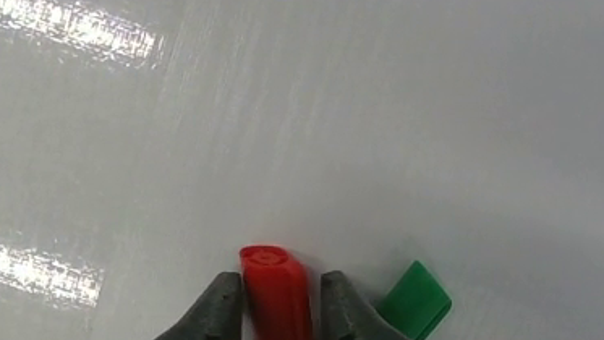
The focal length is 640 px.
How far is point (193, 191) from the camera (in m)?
0.148
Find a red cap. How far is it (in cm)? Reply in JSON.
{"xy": [279, 331], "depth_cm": 14.4}
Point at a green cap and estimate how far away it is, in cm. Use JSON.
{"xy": [416, 301], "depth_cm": 14.3}
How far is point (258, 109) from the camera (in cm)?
14.2
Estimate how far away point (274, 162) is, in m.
0.145
